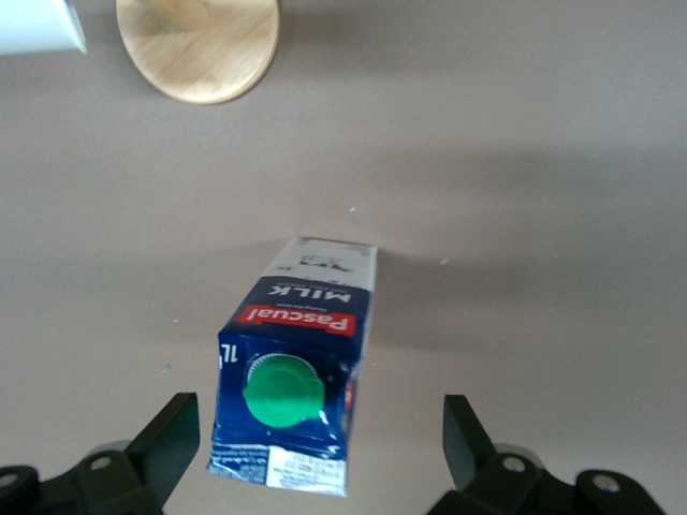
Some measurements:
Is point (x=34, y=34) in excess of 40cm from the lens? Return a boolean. false
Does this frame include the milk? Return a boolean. true
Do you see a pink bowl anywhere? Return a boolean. false
